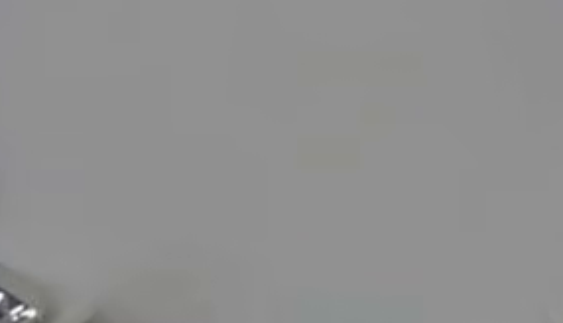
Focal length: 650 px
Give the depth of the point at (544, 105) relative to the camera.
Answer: about 64.9 centimeters
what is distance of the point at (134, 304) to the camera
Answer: about 72.9 centimeters
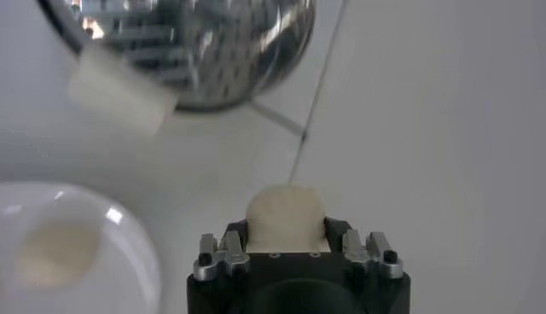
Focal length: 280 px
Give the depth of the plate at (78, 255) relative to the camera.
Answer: about 37.9 centimeters
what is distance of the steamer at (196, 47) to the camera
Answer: about 34.4 centimeters
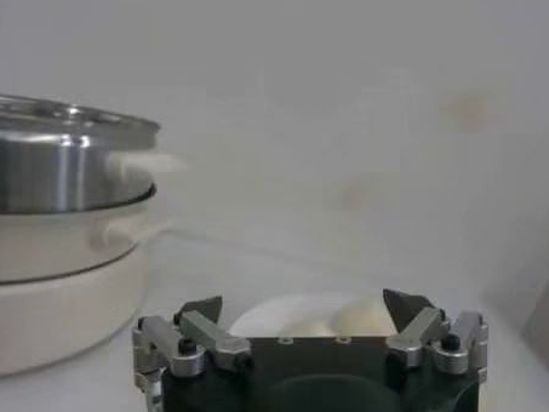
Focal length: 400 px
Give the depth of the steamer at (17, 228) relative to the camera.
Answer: about 31.2 centimeters
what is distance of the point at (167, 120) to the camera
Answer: about 71.9 centimeters
